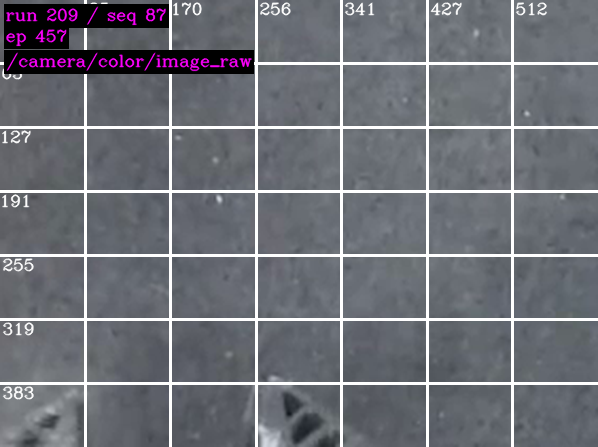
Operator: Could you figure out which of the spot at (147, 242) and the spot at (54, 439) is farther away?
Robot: the spot at (147, 242)
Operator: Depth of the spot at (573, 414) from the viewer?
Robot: roughly 6.2 inches
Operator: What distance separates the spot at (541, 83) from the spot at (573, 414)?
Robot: roughly 2.1 inches
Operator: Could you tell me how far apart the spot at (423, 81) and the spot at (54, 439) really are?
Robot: roughly 3.4 inches
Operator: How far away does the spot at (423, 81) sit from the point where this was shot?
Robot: roughly 6.5 inches
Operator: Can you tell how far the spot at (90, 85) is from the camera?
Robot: roughly 6.2 inches
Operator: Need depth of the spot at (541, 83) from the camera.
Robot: roughly 6.7 inches
